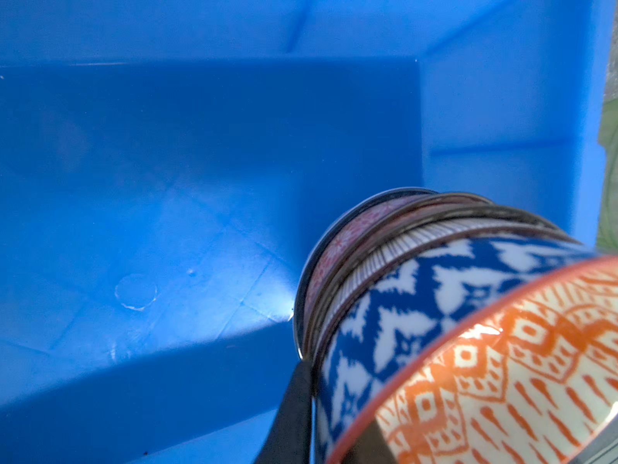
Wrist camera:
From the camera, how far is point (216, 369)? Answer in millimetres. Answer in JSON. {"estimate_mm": 177}
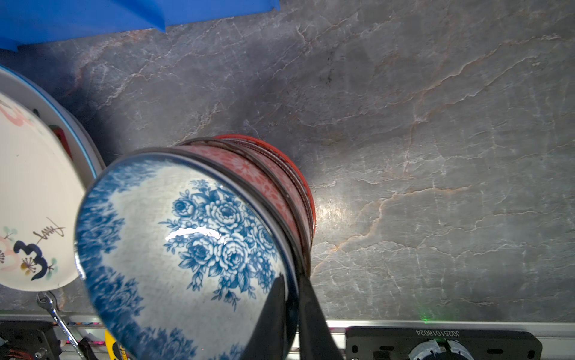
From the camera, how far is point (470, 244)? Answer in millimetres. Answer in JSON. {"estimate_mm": 198}
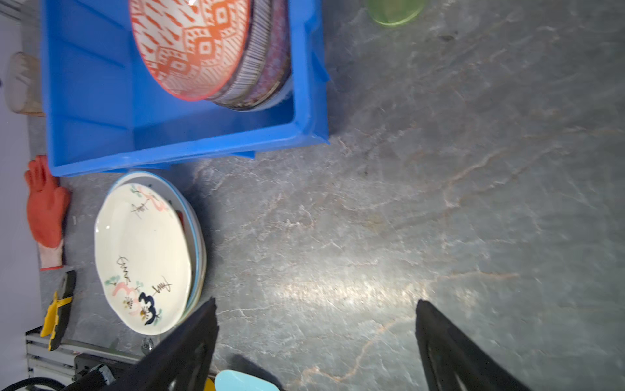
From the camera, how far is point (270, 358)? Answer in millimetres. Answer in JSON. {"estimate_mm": 284}
